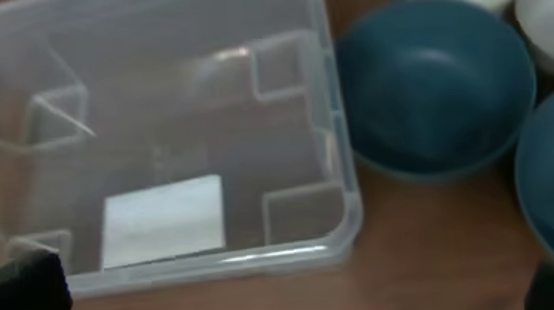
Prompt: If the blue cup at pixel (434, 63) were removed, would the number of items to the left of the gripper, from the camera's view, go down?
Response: no

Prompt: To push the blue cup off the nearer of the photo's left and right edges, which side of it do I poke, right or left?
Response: left

